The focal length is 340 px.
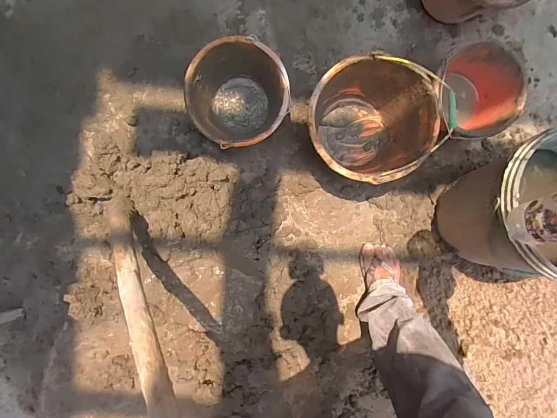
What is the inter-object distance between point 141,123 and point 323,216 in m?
0.570

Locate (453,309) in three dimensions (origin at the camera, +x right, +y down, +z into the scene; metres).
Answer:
(0.492, 0.283, 0.948)

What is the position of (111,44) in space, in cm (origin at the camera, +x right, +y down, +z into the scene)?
(-44.6, -43.7, 90.1)

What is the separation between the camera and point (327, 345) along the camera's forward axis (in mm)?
981

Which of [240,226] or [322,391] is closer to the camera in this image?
[240,226]

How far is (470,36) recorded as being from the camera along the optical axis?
3.178 feet

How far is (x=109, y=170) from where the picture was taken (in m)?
0.896

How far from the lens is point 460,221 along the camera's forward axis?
840 millimetres

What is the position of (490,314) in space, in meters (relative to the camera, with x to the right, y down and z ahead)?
(0.580, 0.287, 0.922)

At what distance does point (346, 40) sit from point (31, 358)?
1.247m

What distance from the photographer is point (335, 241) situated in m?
0.976

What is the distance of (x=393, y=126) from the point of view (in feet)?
3.042

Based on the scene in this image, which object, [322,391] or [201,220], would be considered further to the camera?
[322,391]

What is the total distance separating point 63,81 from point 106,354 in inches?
30.36

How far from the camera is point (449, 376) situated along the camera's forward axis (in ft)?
2.054

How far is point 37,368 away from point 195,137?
2.509ft

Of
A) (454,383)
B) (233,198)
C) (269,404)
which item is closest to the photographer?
(454,383)

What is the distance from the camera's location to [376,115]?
959 mm

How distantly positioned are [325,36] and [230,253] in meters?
0.650

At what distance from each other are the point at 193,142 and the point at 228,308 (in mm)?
457

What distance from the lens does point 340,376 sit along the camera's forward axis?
990 millimetres

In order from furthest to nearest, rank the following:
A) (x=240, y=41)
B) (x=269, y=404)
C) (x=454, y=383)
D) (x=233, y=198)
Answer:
(x=269, y=404)
(x=233, y=198)
(x=240, y=41)
(x=454, y=383)

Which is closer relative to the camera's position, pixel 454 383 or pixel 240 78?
pixel 454 383
